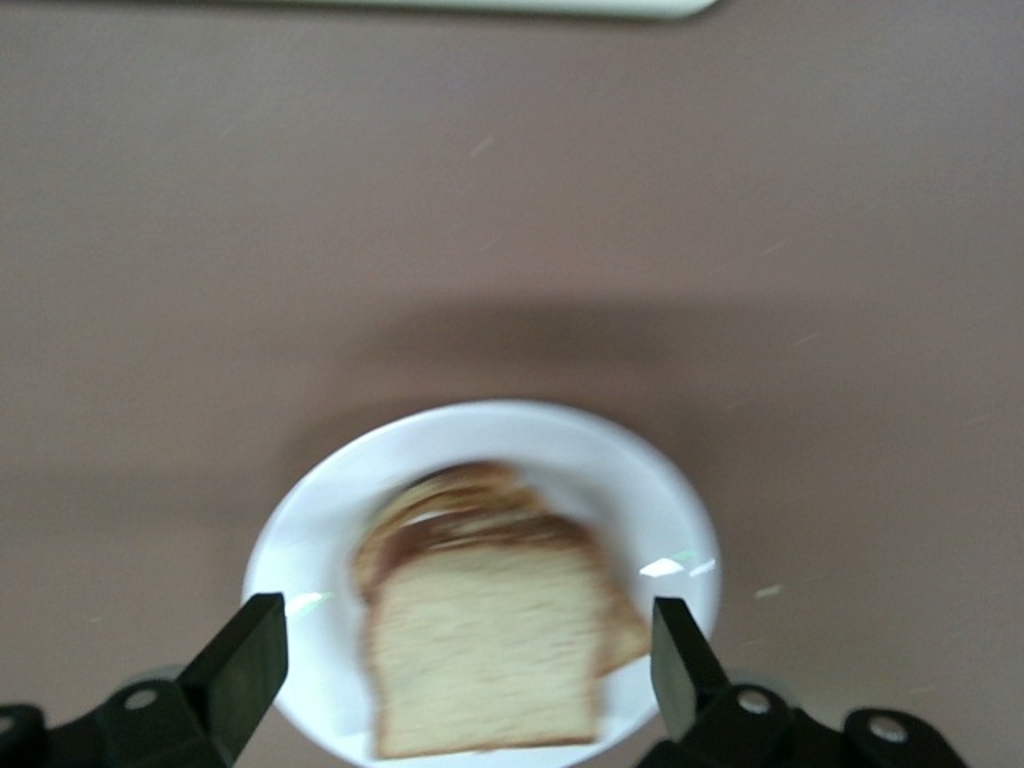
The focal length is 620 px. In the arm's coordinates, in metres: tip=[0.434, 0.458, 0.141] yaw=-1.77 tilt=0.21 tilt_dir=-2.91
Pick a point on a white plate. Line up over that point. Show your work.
White plate: at (482, 450)
Going straight down, the gripper lands at: (465, 441)
Error right in the picture ≈ 0.008 m
Error up in the picture ≈ -0.005 m
Picture right, in the arm's axes = (cos(yaw), sin(yaw)) = (cos(-1.77), sin(-1.77)) = (-0.198, -0.980)
Picture up, in the arm's axes = (-sin(yaw), cos(yaw)) = (0.980, -0.198)
Move = error right × picture right + error up × picture up = 0.008 × (-0.198, -0.980) + (-0.005) × (0.980, -0.198) = (-0.006, -0.007) m
New position = tip + move = (0.434, 0.458) + (-0.006, -0.007) = (0.428, 0.451) m
Length of the move = √((-0.006)² + (-0.007)²) = 0.009 m
Already lined up (within 0.02 m)? 0.009 < 0.02, so yes
